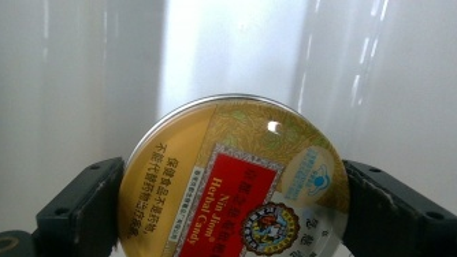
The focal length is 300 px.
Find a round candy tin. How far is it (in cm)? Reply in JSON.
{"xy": [234, 190], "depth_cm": 8.3}
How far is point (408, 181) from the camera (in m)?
0.20
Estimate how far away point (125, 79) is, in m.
0.17
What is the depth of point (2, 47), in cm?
16.7
